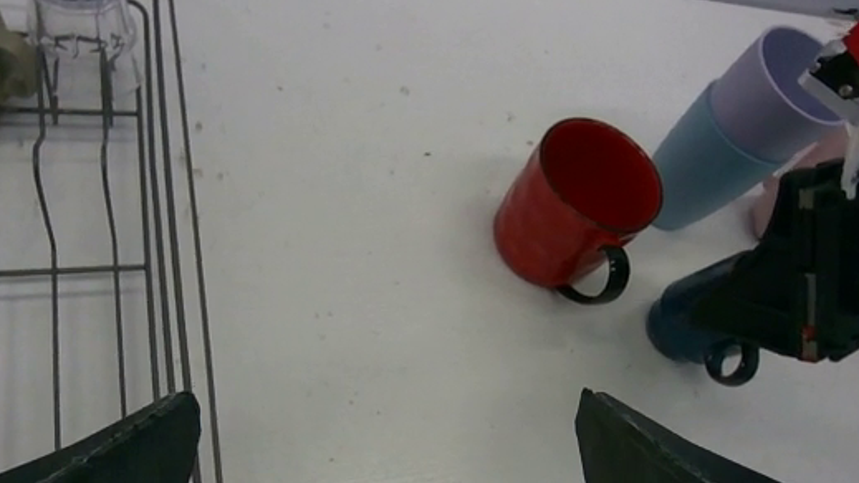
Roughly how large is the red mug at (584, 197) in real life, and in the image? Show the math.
Real size ~ 11.4 cm
Edges: (545, 286), (615, 129)
Size in the image = sqrt((615 - 545)**2 + (286 - 129)**2) = 172 px
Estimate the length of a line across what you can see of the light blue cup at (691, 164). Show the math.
Real size ~ 6.6 cm
Edges: (666, 138), (728, 202)
Size in the image = sqrt((728 - 666)**2 + (202 - 138)**2) = 89 px
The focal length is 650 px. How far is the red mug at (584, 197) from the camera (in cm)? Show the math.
Depth = focal length * real size / size in the image = 650 * 11.4 / 172 = 43.1 cm
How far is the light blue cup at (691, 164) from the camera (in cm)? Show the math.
Depth = focal length * real size / size in the image = 650 * 6.6 / 89 = 48.2 cm
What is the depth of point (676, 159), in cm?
47.2
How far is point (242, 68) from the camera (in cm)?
46.3
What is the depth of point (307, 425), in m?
0.370
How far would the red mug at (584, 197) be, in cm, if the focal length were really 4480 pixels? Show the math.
Depth = focal length * real size / size in the image = 4480 * 11.4 / 172 = 296.9 cm
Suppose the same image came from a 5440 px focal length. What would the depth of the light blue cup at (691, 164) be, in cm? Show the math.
Depth = focal length * real size / size in the image = 5440 * 6.6 / 89 = 403.4 cm
